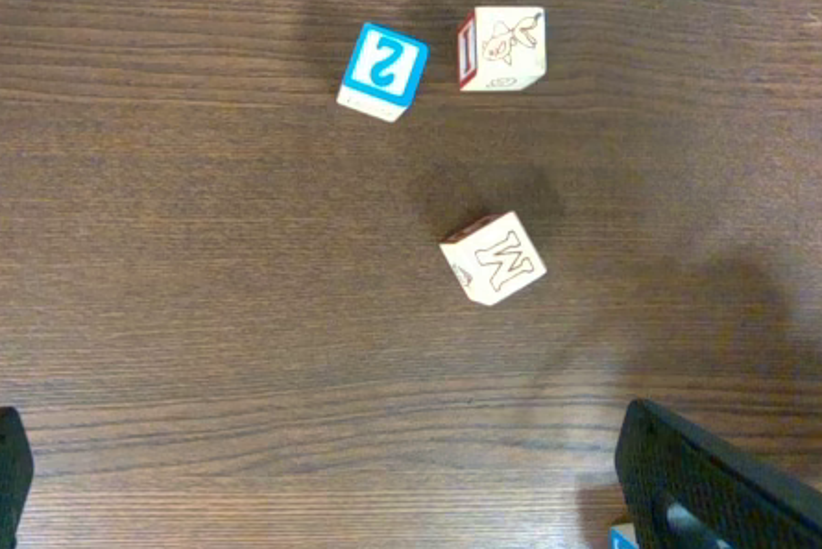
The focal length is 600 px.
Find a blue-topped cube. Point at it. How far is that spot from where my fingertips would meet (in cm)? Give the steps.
Where the fingertips would meet: pixel (322, 437), depth ≈ 9.5 cm
Blue-topped cube: pixel (383, 76), depth ≈ 25.3 cm
Forward = object depth − fingertip depth = 25.3 − 9.5 = 15.8 cm
Right of the fingertips ≈ 2.4 cm
Down from the fingertips ≈ -9.6 cm
Distance = √(forward² + right² + down²) = √(15.8² + 2.4² + (-9.6)²) = 18.6 cm
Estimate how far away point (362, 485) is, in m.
0.28
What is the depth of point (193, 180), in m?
0.28
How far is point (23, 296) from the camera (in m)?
0.27
